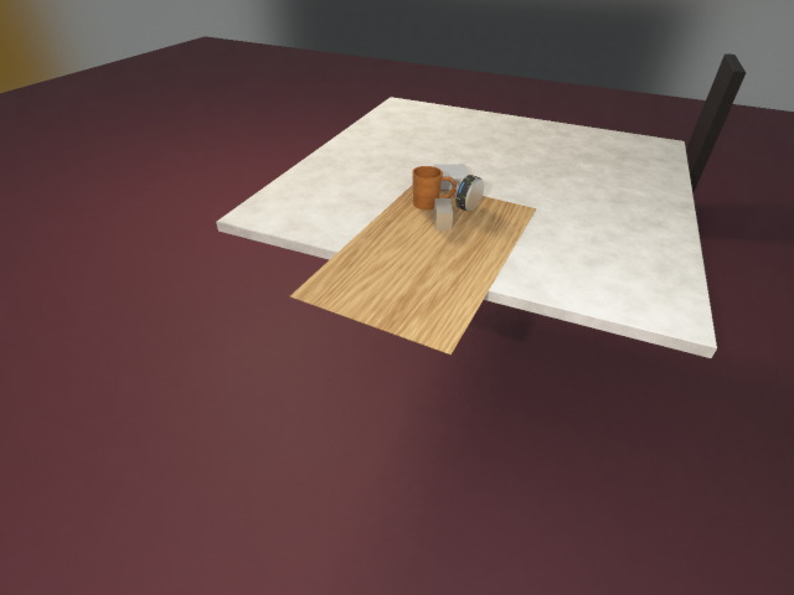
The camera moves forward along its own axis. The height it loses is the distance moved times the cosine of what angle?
~51°
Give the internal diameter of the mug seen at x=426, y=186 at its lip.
~2.6 inches
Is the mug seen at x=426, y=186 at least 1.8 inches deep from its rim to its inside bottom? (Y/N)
Y
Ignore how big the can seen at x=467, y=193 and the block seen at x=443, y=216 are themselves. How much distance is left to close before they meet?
~0.6 inches
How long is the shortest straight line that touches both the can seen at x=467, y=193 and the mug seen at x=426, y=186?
~0.7 inches
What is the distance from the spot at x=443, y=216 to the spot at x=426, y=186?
~4.0 inches
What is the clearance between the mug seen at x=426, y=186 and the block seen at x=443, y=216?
~0.8 inches
